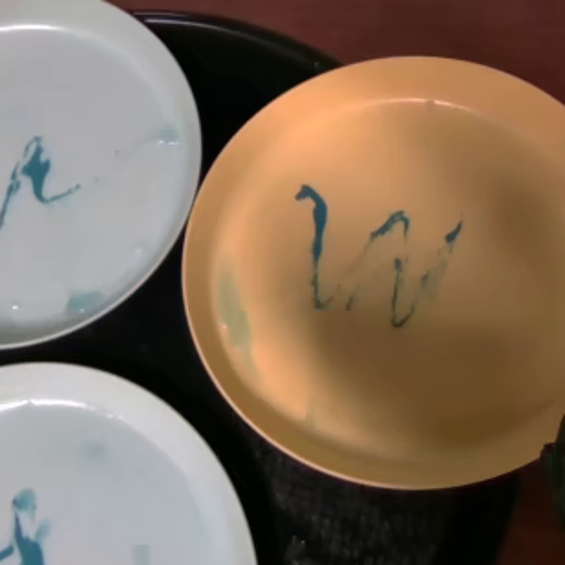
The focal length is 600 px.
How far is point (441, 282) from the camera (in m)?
0.26
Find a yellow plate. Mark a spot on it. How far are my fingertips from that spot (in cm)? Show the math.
Where the fingertips would meet: at (240, 475), depth ≈ 9.5 cm
Yellow plate: at (415, 260), depth ≈ 26.1 cm
Forward = object depth - fingertip depth = 26.1 - 9.5 = 16.6 cm
Right of the fingertips ≈ 7.7 cm
Down from the fingertips ≈ -3.3 cm
Straight-line distance = √(forward² + right² + down²) = √(16.6² + 7.7² + (-3.3)²) = 18.6 cm
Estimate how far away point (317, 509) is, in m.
0.24
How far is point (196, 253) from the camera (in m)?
0.27
